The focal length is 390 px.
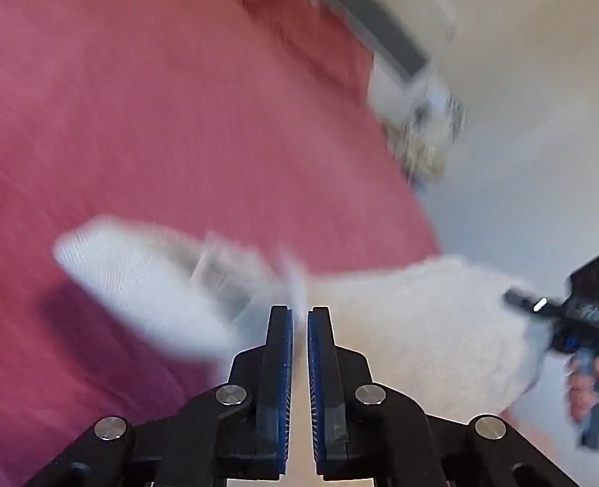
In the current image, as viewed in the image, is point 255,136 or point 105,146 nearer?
point 105,146

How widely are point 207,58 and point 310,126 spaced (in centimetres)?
34.6

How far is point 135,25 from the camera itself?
2.027 feet

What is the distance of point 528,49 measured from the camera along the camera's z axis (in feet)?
6.237

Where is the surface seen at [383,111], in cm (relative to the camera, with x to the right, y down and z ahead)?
(47.5, -73.3, 206.6)

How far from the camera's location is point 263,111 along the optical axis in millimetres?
830

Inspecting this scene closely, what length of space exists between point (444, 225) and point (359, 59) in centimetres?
113.5

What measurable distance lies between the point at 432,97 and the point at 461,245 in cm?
86.8

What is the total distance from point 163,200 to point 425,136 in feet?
6.825

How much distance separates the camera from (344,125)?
130.3 centimetres

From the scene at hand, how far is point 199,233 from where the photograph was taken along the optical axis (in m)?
0.461

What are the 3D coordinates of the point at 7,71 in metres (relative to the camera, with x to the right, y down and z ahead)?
(-0.347, -0.195, 0.333)

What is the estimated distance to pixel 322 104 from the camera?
1256 millimetres

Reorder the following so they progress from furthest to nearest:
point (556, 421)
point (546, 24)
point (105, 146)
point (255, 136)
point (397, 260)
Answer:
point (546, 24) > point (556, 421) > point (397, 260) > point (255, 136) > point (105, 146)

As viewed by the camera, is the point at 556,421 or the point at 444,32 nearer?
the point at 556,421

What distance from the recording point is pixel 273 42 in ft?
4.213

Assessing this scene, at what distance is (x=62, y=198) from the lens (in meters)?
0.329

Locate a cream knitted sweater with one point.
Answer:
[424, 326]

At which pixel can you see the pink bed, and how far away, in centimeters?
[43,103], 36.1 centimeters

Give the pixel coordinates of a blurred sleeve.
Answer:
(146, 281)
